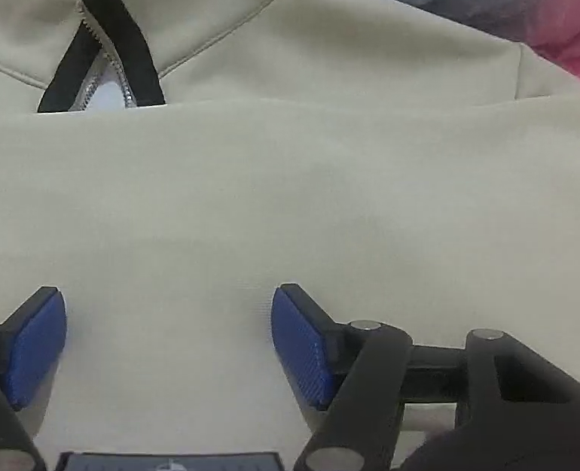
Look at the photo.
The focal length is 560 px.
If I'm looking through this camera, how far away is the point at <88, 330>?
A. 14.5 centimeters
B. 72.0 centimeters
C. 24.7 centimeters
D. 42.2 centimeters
A. 14.5 centimeters
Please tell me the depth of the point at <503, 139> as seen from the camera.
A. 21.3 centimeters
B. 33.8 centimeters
A. 21.3 centimeters
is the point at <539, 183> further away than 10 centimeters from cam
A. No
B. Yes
B. Yes
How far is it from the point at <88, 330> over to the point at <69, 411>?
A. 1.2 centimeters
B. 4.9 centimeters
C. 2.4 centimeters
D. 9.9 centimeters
C. 2.4 centimeters
